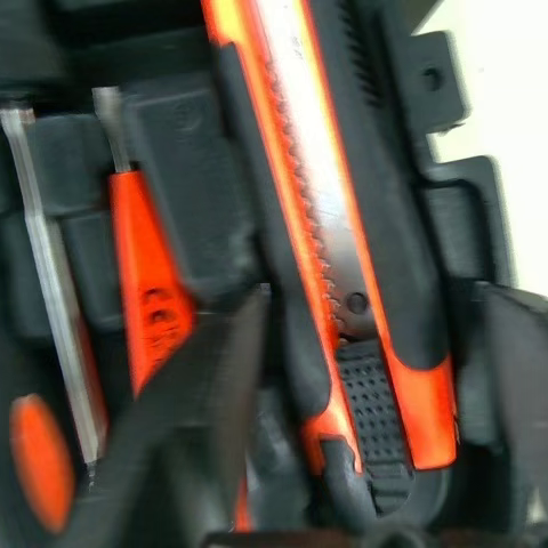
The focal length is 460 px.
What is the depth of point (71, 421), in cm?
9.9
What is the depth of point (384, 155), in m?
0.095
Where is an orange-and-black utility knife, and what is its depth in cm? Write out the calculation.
Location: (369, 368)
Edge pixels: (273, 272), (423, 237)
Apparent size = sqrt((423 - 273)^2 + (272 - 237)^2) = 154 px
True size ≈ 3.4 cm
Distance = focal length * true size / apparent size = 460 * 3.4 / 154 = 10.2 cm
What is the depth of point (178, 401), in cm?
6.5
